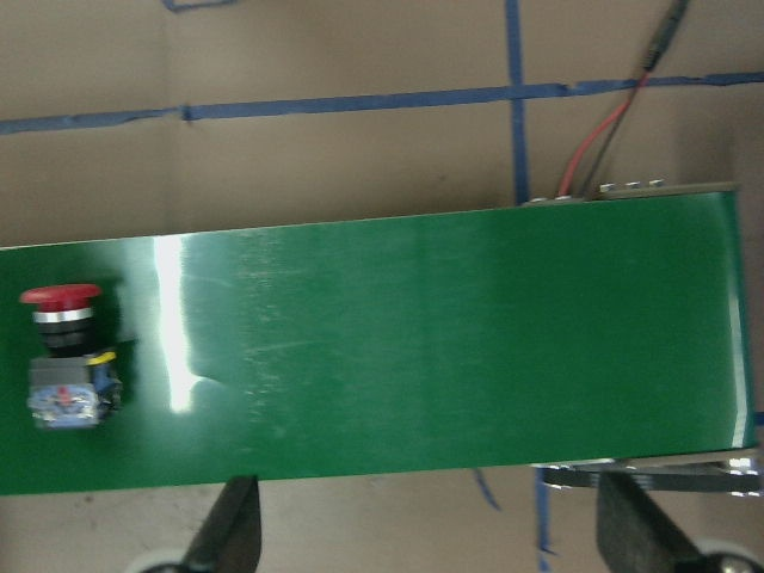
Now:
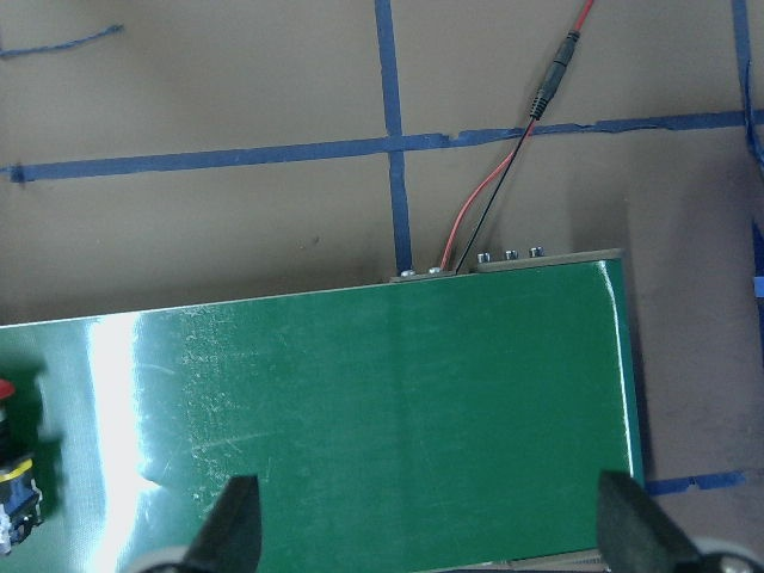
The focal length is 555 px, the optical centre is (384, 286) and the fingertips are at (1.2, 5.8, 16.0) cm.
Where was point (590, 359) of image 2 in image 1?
[700, 284]
